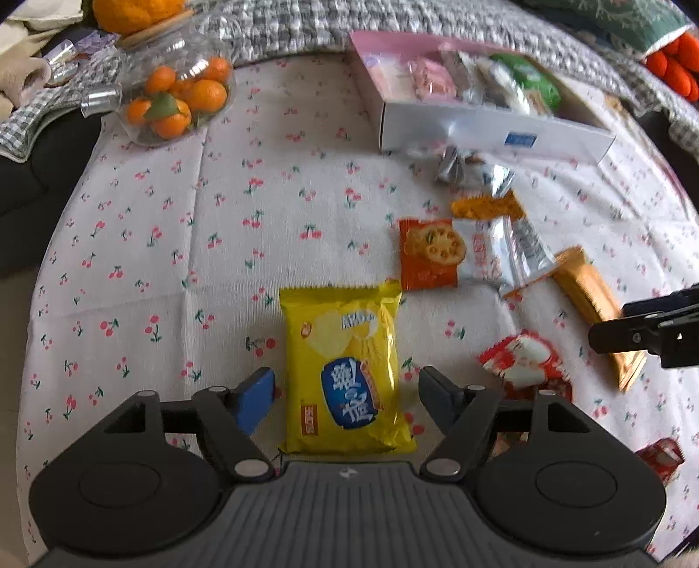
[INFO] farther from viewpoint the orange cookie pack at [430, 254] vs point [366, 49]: Point [366, 49].
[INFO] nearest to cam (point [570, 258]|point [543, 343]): Point [543, 343].
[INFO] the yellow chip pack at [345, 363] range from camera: 5.5 in.
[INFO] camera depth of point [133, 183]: 9.5 in.
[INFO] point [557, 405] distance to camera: 3.1 in.
